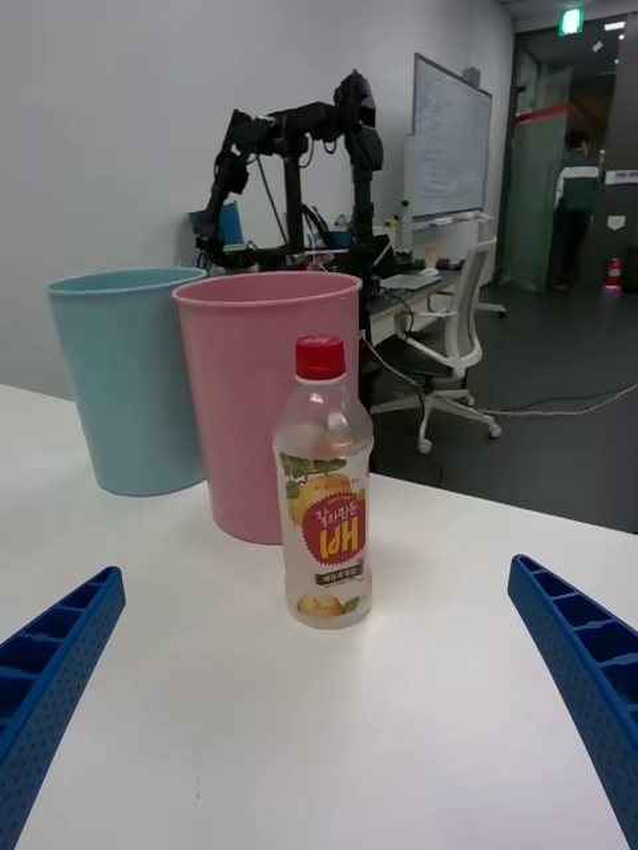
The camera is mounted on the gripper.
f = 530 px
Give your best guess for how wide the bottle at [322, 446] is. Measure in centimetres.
5.9 cm
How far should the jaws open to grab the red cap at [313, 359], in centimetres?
Roughly 2.8 cm.
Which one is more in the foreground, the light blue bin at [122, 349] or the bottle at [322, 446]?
The bottle is nearer the lens.
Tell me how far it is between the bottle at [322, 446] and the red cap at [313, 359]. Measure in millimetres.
I get 54 mm.
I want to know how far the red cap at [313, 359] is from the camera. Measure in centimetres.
Roughly 31.7 cm from the viewpoint.
